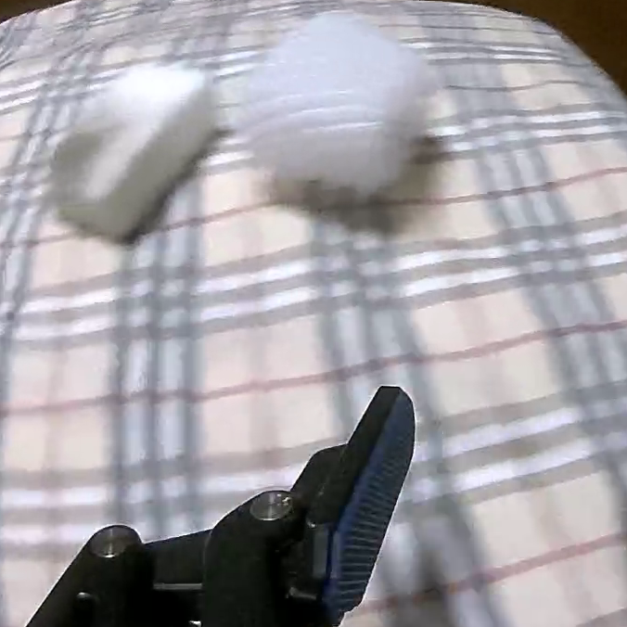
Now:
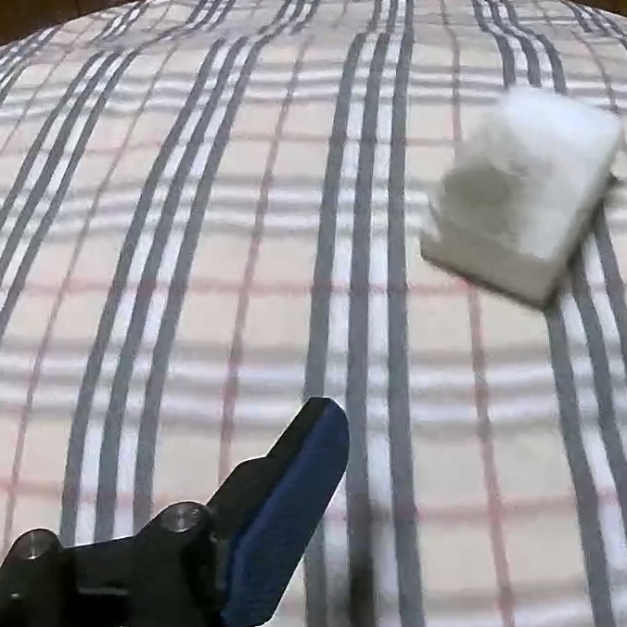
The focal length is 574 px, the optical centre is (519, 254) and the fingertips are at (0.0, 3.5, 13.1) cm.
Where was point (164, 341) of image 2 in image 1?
out of view
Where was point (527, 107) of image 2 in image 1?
[133, 80]
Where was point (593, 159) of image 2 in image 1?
[166, 112]
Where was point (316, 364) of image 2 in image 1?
out of view
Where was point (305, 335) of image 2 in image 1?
out of view
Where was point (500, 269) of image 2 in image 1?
[87, 213]
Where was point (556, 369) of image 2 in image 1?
[121, 293]
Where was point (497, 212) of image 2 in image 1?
[80, 167]
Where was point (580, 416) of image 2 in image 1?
[129, 331]
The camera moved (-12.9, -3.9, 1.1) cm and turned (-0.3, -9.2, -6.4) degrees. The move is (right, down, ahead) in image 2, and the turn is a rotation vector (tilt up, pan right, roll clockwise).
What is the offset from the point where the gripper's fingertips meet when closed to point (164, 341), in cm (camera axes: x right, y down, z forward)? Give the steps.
In image 1: out of view, so can't triangulate
Estimated depth ≈ 16.0 cm
Right of the camera ≈ -11.6 cm
Down from the camera ≈ 2.9 cm
Offset = (right, down, depth) − fingertips = (-11.6, 2.9, 16.0) − (0.0, 3.5, 13.1) = (-11.6, -0.6, 2.9) cm
Between the fingers? no
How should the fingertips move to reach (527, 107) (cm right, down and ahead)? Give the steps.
In image 1: (133, 80)
Lens distortion: too large to triangulate
Estimated depth ≈ 21.4 cm
Right of the camera = (x − centre x) × depth / focal length = (527 − 519) × 21.4 / 574 = 0.3 cm
Down from the camera = (y − centre y) × depth / focal length = (107 − 254) × 21.4 / 574 = -5.5 cm
Offset = (right, down, depth) − fingertips = (0.3, -5.5, 21.4) − (0.0, 3.5, 13.1) = (0.3, -9.0, 8.3) cm
Between the fingers? no
